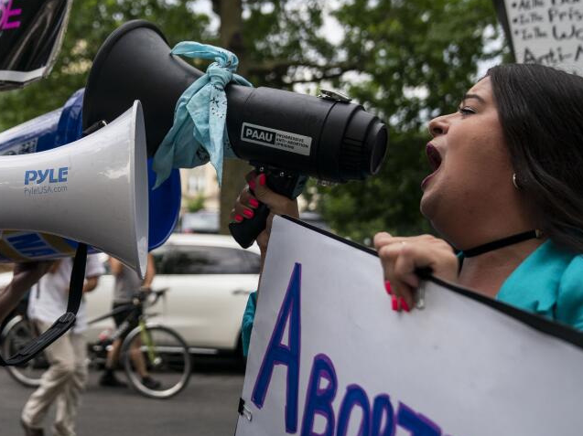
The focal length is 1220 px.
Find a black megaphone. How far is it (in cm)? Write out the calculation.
Position in the image: (250, 118)
Opposite edges: (91, 65), (379, 166)
Size in the image = √((379 - 91)² + (166 - 65)²) = 305 px
True size ≈ 39.5 cm
Distance from the camera = focal length × true size / size in the image = 1220 × 39.5 / 305 = 158.0 cm
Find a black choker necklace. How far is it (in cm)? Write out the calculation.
Position in the image: (502, 242)
Opposite edges: (460, 253), (540, 231)
Size in the image = √((540 - 460)² + (253 - 231)²) = 83 px
True size ≈ 10.1 cm
Distance from the camera = focal length × true size / size in the image = 1220 × 10.1 / 83 = 148.5 cm
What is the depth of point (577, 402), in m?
1.11
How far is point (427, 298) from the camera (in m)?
1.30
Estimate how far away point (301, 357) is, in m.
1.49
